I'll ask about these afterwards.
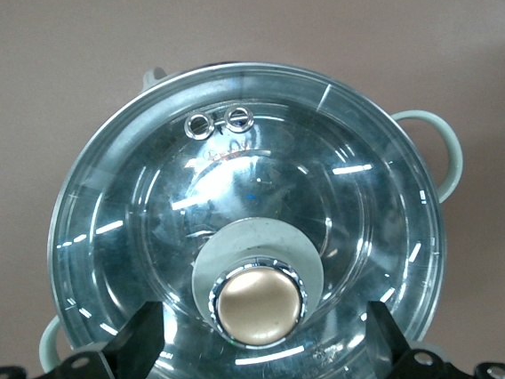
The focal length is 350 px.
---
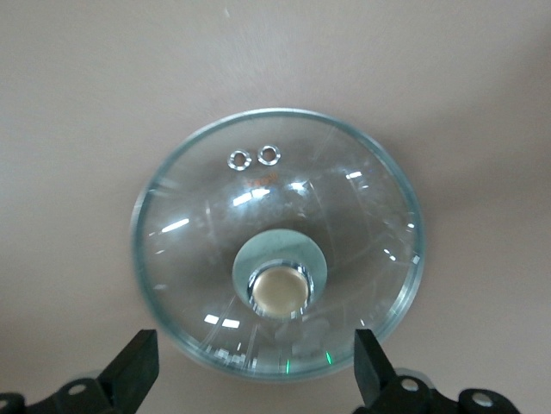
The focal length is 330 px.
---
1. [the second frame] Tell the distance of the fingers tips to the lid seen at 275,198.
around 12.1 centimeters
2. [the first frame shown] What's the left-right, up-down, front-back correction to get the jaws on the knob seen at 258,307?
left: 0.3 centimeters; up: 0.3 centimeters; back: 0.5 centimeters
